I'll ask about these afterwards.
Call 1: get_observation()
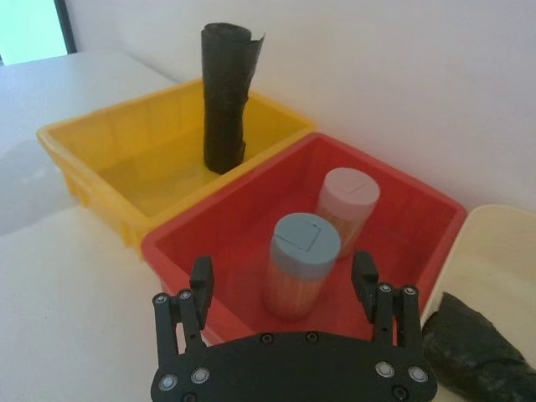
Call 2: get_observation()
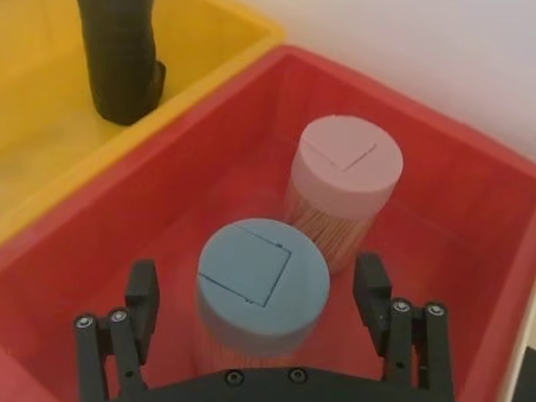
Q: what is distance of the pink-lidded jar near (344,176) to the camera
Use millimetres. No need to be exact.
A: 207 millimeters
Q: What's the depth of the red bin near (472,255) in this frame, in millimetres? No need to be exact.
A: 289 millimeters
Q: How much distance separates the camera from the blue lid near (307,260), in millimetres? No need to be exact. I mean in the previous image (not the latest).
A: 220 millimeters
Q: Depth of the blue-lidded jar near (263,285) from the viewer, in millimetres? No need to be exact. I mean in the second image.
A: 164 millimeters
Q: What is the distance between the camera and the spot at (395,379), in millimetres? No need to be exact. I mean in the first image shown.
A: 99 millimeters
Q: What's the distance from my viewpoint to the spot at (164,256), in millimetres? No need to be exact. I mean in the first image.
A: 226 millimeters
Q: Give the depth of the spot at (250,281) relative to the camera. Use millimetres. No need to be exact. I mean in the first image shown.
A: 299 millimeters
